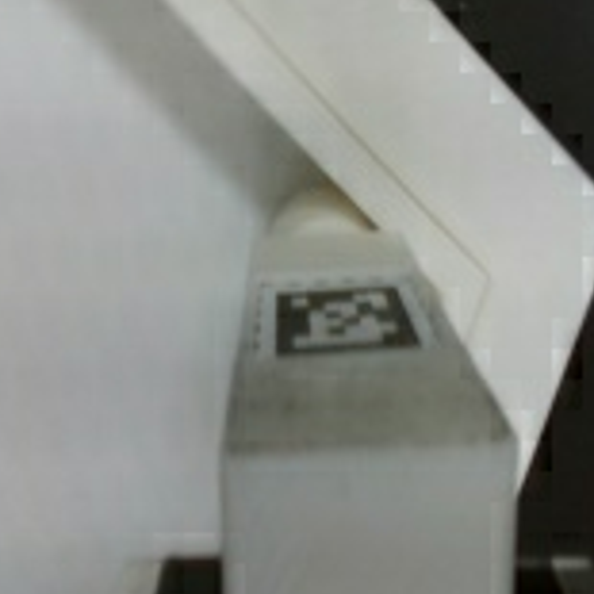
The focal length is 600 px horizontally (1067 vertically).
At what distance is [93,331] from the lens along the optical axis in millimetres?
156

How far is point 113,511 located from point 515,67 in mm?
124

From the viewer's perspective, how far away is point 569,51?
0.151m

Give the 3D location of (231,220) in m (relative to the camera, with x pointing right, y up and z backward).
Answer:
(-0.016, 0.011, -0.153)

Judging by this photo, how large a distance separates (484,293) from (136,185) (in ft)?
0.277

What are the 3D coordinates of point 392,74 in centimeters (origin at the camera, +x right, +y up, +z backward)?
(2.0, 2.6, -12.6)

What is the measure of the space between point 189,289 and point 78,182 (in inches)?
1.20

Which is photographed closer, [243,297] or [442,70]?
[442,70]

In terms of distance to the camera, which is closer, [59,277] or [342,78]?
[342,78]

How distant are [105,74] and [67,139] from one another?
0.043 ft

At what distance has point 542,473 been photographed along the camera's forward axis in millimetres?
169

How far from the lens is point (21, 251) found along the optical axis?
0.499 feet

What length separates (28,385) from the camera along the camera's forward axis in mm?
158

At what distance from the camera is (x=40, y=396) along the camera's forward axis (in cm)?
15.8

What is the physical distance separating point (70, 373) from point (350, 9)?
0.089 m

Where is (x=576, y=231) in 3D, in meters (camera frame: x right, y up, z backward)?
(0.062, 0.008, -0.133)

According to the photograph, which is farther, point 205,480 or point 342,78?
point 205,480

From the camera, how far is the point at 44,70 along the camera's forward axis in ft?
0.476

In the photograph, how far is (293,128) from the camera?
0.125 m

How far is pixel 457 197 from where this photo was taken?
13.1cm

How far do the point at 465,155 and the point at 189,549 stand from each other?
94 millimetres
